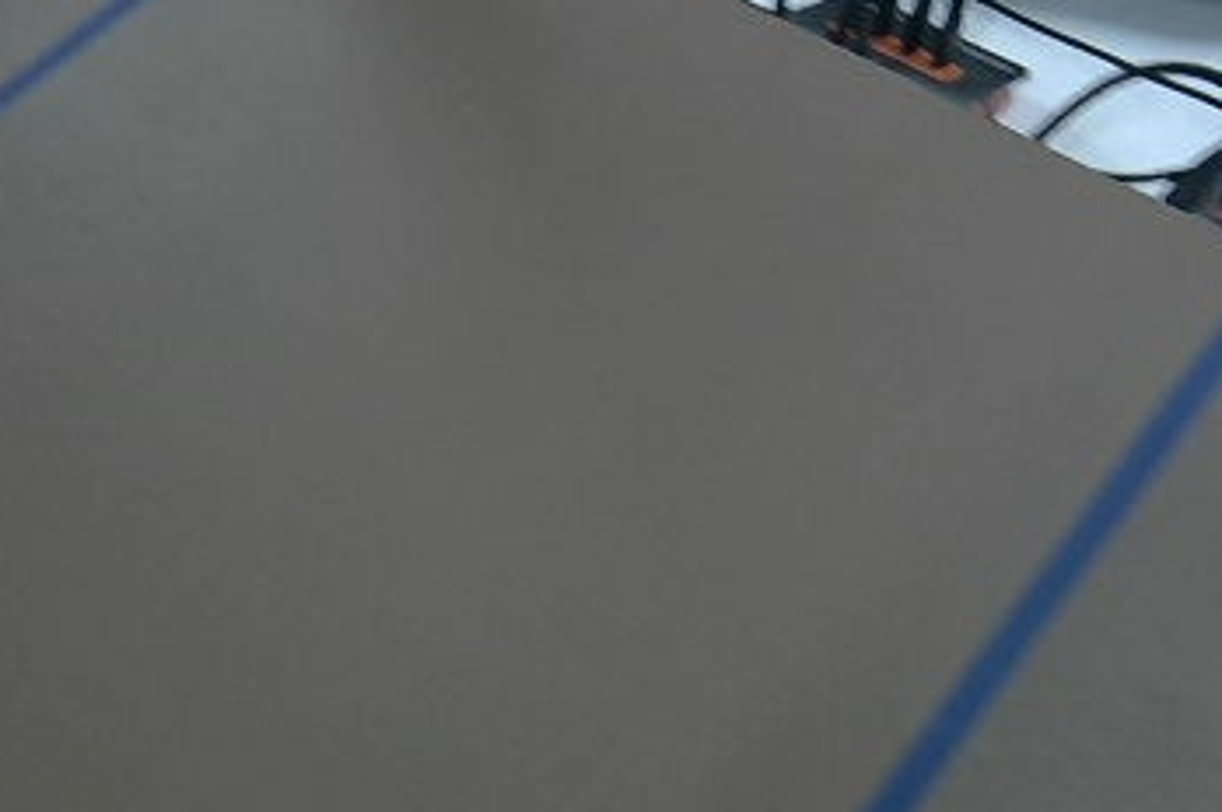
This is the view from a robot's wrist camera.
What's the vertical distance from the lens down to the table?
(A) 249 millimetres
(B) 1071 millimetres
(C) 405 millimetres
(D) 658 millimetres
(C) 405 millimetres
